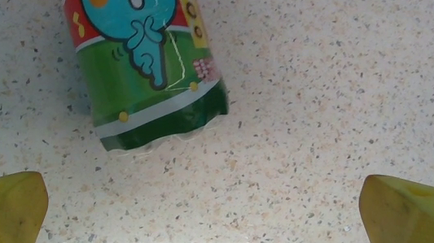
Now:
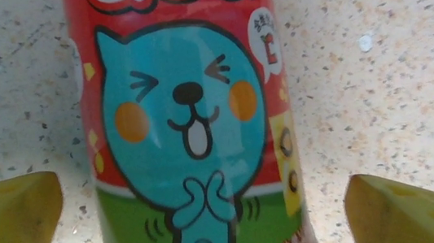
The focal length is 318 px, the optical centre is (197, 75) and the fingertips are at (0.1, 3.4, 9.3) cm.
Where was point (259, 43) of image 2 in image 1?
out of view
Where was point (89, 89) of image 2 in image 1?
out of view
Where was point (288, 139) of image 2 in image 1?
[192, 9]
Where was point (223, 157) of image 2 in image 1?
[152, 8]
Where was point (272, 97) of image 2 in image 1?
out of view
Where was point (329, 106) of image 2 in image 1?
[239, 28]
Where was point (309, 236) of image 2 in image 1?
[214, 66]
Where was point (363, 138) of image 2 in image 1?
[266, 49]
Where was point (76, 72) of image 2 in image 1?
out of view
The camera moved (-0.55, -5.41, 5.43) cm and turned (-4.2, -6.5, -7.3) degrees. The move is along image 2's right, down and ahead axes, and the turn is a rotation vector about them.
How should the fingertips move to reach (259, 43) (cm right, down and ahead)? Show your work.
Same point in image 1: out of view, so can't triangulate
Estimated depth ≈ 7.5 cm
Right of the camera = (x - centre x) × depth / focal length = (259 - 197) × 7.5 / 318 = 1.5 cm
Down from the camera = (y - centre y) × depth / focal length = (43 - 75) × 7.5 / 318 = -0.8 cm
From the fingertips = (right, down, depth) - fingertips = (1.5, -0.8, 7.5) - (0.1, 3.4, 9.3) = (1.4, -4.2, -1.8) cm
Between the fingers? no
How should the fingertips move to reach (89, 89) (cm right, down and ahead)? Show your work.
Same point in image 1: out of view, so can't triangulate
Estimated depth ≈ 7.6 cm
Right of the camera = (x - centre x) × depth / focal length = (89 - 197) × 7.6 / 318 = -2.6 cm
Down from the camera = (y - centre y) × depth / focal length = (89 - 75) × 7.6 / 318 = 0.3 cm
From the fingertips = (right, down, depth) - fingertips = (-2.6, 0.3, 7.6) - (0.1, 3.4, 9.3) = (-2.7, -3.1, -1.7) cm
Between the fingers? no
